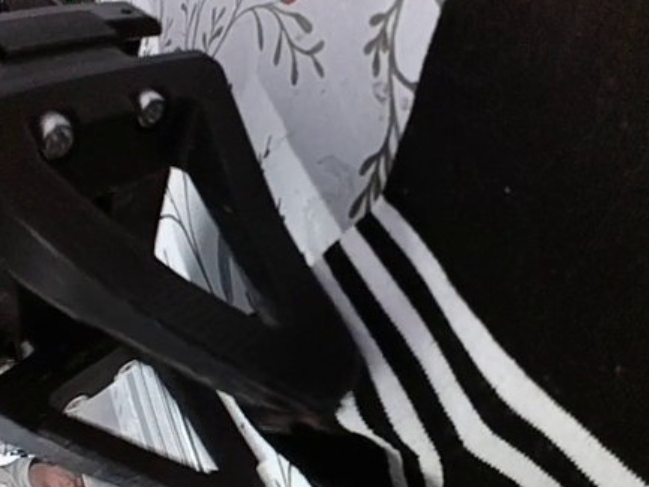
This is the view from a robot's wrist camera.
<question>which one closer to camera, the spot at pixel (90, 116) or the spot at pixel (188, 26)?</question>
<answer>The spot at pixel (90, 116)</answer>
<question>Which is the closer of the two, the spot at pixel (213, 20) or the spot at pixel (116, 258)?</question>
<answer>The spot at pixel (116, 258)</answer>
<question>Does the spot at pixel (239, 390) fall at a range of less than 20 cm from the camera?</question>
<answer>Yes</answer>
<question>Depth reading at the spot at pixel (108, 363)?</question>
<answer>Roughly 13.0 cm</answer>
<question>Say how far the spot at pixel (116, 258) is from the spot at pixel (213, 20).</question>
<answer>Roughly 11.3 cm</answer>
